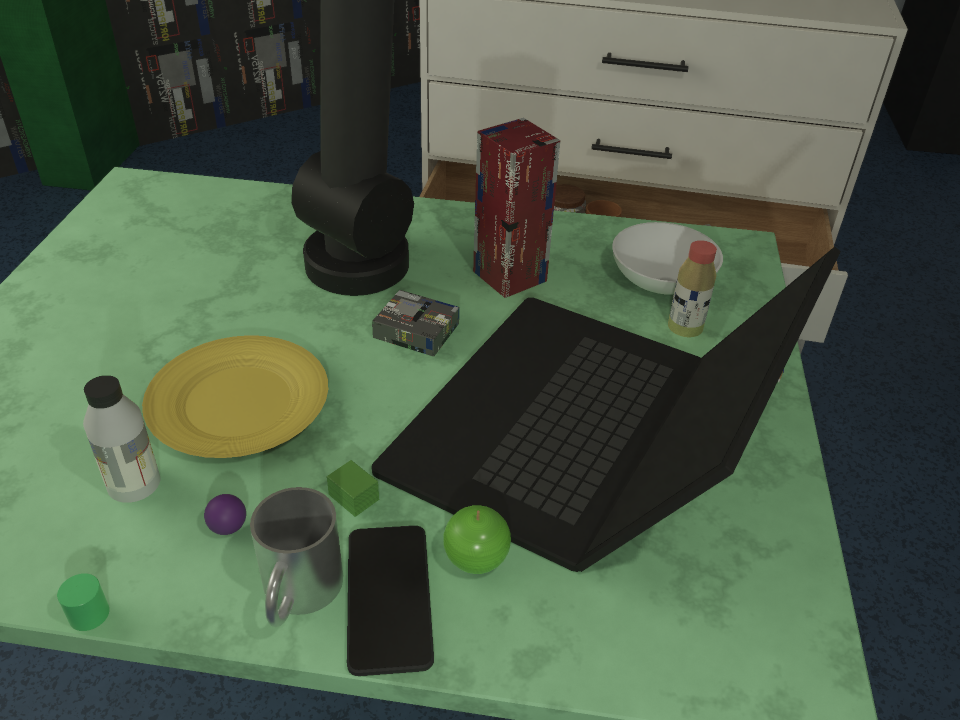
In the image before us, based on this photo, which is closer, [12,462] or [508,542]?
[508,542]

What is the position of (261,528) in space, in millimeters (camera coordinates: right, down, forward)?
(-186, 144, 750)

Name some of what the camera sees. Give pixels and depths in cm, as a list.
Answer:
- bottle (119, 441): 79.6 cm
- box (514, 205): 103.4 cm

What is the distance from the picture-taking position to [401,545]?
806 millimetres

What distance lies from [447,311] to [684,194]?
0.986 m

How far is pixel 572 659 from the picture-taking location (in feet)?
2.403

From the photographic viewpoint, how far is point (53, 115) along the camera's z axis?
99.46 inches

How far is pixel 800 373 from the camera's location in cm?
102.2

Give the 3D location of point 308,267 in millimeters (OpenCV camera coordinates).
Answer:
(-218, -117, 1117)

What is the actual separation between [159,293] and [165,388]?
200 mm

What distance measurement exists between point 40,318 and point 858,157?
1.402 metres

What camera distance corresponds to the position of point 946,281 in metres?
2.441

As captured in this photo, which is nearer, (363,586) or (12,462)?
(363,586)

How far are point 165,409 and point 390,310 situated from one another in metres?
0.278

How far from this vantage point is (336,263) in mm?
1104

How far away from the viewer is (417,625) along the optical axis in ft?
2.438

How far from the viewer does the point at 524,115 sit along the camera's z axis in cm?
171.0

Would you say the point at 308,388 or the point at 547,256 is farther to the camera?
the point at 547,256
